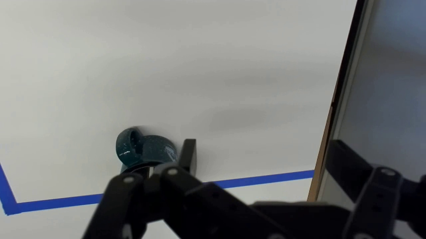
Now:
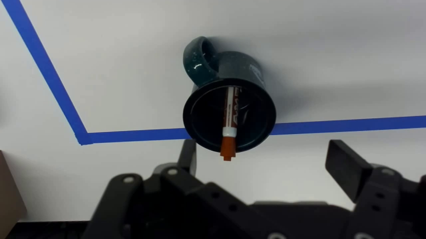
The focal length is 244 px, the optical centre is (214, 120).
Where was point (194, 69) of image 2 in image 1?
[124, 154]
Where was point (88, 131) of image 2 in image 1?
[17, 201]
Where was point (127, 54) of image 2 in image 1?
[67, 137]
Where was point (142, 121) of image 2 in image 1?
[75, 189]
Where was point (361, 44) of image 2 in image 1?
[239, 130]
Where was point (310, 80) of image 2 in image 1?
[210, 153]
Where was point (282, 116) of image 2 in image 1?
hidden
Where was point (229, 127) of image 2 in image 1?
hidden
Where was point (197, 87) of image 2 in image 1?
[126, 167]
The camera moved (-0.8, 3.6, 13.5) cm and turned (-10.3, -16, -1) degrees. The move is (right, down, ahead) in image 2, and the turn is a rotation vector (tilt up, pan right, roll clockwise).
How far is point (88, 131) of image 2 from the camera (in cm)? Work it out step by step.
Same point in image 1: (17, 201)
Lens distortion: small
Corrected for the turn = (17, 201) rotated by (10.3, 16, 1) degrees = (115, 144)
Parallax in x = 115 - 88 = 27 px
Pixels from centre = 115 - 214 = -99 px
Depth = (focal length * move right - pixels from centre * move ahead) / parallax = (244 * (-0.8) - (-99) * 13.5) / 27 = (-195.2 - (-1336.5)) / 27 = 1141.3 / 27 = 42.3 cm
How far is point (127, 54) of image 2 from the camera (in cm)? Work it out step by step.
Same point in image 1: (67, 137)
Lens distortion: small
Corrected for the turn = (67, 137) rotated by (10.3, 16, 1) degrees = (148, 92)
Parallax in y = 92 - 54 = 38 px
Pixels from centre = 92 - 120 = -28 px
Depth = (focal length * move down - pixels from centre * move ahead) / parallax = (244 * 3.6 - (-28) * 13.5) / 38 = (878.4 - (-378)) / 38 = 1256.4 / 38 = 33.1 cm
